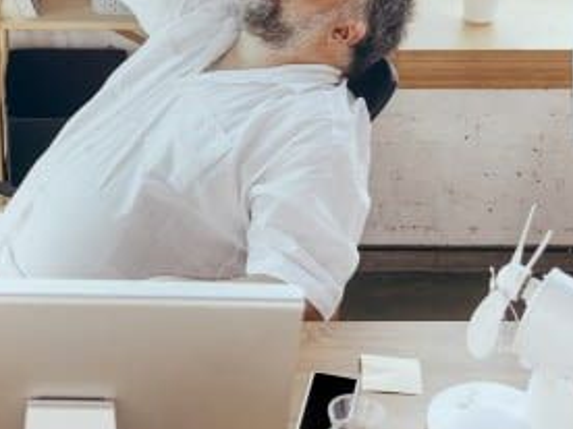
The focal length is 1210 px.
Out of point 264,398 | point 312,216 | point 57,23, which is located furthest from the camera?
point 57,23

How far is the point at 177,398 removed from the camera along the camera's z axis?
135 centimetres

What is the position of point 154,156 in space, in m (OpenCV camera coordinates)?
(-0.25, -0.11, 2.27)

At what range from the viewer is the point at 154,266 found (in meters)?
2.25

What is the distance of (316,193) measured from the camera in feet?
6.79

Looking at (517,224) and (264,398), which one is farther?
(517,224)

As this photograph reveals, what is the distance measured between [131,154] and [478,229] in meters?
1.53

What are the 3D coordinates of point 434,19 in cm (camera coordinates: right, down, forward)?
(38, -51, 323)

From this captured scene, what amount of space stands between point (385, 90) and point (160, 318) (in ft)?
3.98

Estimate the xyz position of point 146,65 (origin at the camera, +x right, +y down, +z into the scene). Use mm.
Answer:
(-284, -303, 2445)

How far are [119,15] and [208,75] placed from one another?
22.6 inches

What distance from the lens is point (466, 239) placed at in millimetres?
3585

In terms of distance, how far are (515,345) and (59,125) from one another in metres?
1.59

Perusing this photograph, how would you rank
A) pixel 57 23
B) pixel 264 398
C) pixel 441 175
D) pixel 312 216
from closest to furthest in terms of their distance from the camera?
pixel 264 398 → pixel 312 216 → pixel 57 23 → pixel 441 175

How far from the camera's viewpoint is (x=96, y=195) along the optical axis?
226 cm

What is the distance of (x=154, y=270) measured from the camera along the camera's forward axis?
2.25 meters

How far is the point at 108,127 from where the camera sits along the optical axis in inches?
93.8

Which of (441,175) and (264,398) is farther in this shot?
(441,175)

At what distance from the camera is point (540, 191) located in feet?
11.6

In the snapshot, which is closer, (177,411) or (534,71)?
(177,411)

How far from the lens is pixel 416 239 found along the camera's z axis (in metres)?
3.56

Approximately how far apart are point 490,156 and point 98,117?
1.40m

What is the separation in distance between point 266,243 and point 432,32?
135 cm
